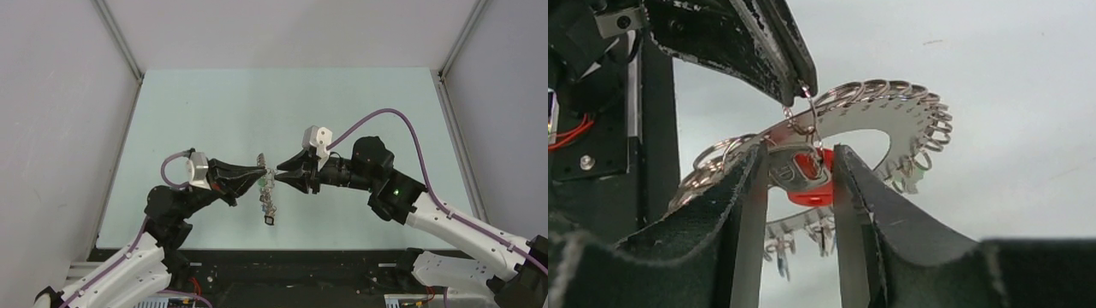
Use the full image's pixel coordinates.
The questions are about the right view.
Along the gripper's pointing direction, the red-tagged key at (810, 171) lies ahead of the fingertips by 13 mm.
